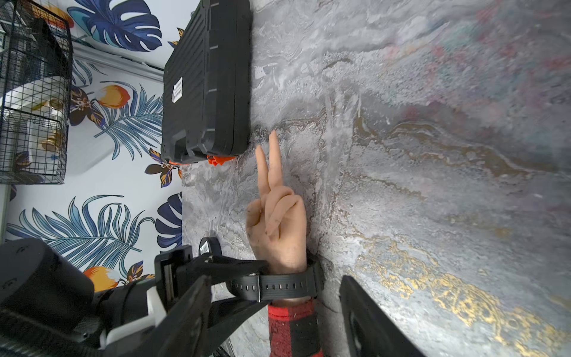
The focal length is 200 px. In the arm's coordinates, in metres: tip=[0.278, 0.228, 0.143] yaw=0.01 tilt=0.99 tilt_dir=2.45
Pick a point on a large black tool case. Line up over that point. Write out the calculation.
Large black tool case: at (207, 68)
Going straight down, the gripper lands at: (391, 246)
Offset right in the picture ≈ -0.238 m
Offset up in the picture ≈ 0.236 m
Picture right, in the arm's axes = (cos(yaw), sin(yaw)) = (cos(0.01), sin(0.01)) = (1.000, 0.010)
Picture up, in the arm's axes = (-sin(yaw), cos(yaw)) = (-0.010, 1.000)
Move = offset right * picture right + offset up * picture up = -0.238 * (1.000, 0.010) + 0.236 * (-0.010, 1.000) = (-0.240, 0.234) m
Target = tip + move = (0.278, 0.228) + (-0.240, 0.234) = (0.038, 0.462) m
Length of the move = sqrt((-0.240)^2 + 0.234^2) = 0.335 m
Lined up to begin with (within 0.02 m)? 0.335 >= 0.02, so no
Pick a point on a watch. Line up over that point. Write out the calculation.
Watch: at (258, 288)
Going straight down, the gripper lands at: (391, 246)
Offset right in the picture ≈ -0.103 m
Offset up in the picture ≈ -0.047 m
Picture right, in the arm's axes = (cos(yaw), sin(yaw)) = (cos(0.01), sin(0.01)) = (1.000, 0.010)
Picture up, in the arm's axes = (-sin(yaw), cos(yaw)) = (-0.010, 1.000)
Move = offset right * picture right + offset up * picture up = -0.103 * (1.000, 0.010) + (-0.047) * (-0.010, 1.000) = (-0.103, -0.048) m
Target = tip + move = (0.278, 0.228) + (-0.103, -0.048) = (0.175, 0.180) m
Length of the move = sqrt((-0.103)^2 + (-0.048)^2) = 0.114 m
Lined up to begin with (within 0.02 m)? 0.114 >= 0.02, so no
